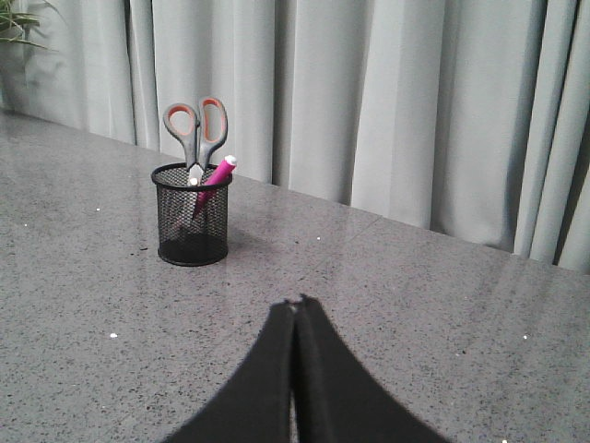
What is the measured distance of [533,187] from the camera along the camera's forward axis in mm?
590

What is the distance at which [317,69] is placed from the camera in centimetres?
68.2

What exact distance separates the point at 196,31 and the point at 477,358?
27.36 inches

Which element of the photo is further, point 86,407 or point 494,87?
point 494,87

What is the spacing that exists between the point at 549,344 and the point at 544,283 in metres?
0.13

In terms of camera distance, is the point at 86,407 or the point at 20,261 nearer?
the point at 86,407

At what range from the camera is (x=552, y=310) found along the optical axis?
1.585ft

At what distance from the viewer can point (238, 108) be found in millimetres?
776

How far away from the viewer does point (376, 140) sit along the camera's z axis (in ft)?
2.20

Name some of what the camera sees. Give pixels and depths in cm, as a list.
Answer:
- green plant [14, 22]: 102.2 cm
- bin [192, 217]: 49.8 cm

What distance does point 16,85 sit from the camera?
3.717ft

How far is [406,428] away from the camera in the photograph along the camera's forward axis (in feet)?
0.20

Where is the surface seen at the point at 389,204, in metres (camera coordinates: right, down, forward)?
(0.138, -0.011, 0.685)

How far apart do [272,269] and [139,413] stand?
229 millimetres

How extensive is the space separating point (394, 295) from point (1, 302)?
385 millimetres

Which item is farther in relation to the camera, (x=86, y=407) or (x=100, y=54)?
(x=100, y=54)

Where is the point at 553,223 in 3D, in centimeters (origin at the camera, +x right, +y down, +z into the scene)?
(33.4, 1.5, 59.6)

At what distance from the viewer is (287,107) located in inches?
30.82
